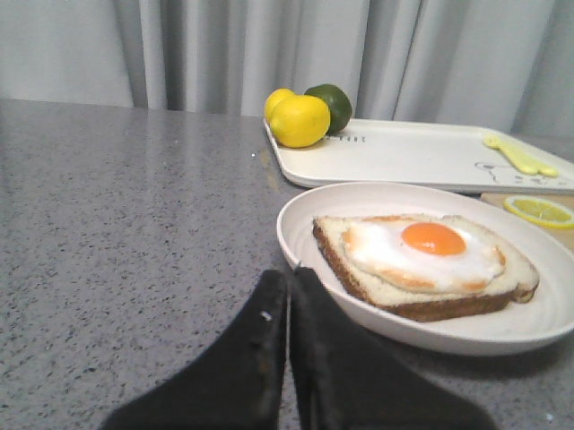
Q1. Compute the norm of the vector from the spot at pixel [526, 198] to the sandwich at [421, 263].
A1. The sandwich at [421, 263] lies at a distance from the spot at pixel [526, 198] of about 201mm.

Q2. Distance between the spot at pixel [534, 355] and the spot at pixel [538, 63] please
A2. Measured point to point, the spot at pixel [534, 355] and the spot at pixel [538, 63] are 669mm apart.

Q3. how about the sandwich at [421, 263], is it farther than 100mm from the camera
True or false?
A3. true

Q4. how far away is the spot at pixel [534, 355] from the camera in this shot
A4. The spot at pixel [534, 355] has a depth from the camera of 240mm.

